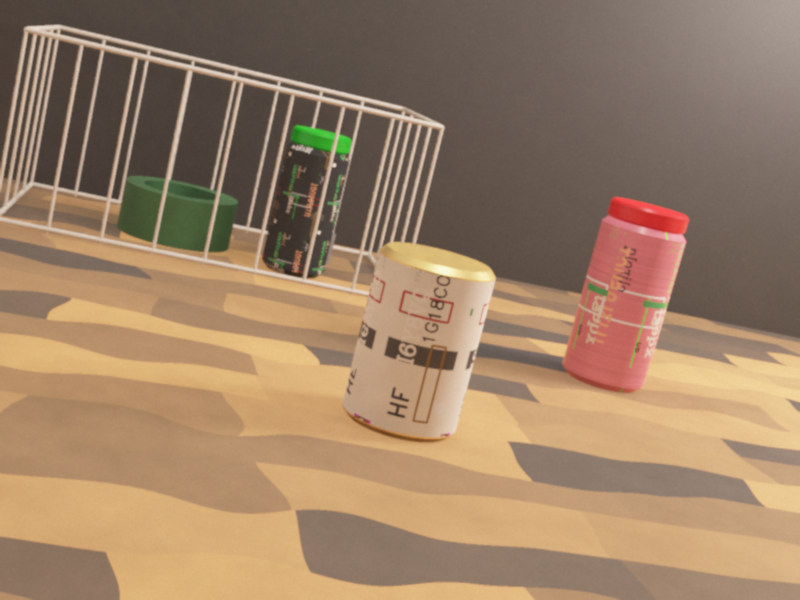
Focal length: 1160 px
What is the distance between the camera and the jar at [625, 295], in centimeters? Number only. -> 94.5
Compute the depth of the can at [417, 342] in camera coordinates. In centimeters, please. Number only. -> 69.3
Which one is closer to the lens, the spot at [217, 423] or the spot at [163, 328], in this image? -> spot at [217, 423]
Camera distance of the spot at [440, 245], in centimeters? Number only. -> 137.7
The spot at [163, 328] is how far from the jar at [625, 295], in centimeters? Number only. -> 37.2
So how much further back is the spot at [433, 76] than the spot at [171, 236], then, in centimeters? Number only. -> 22.0
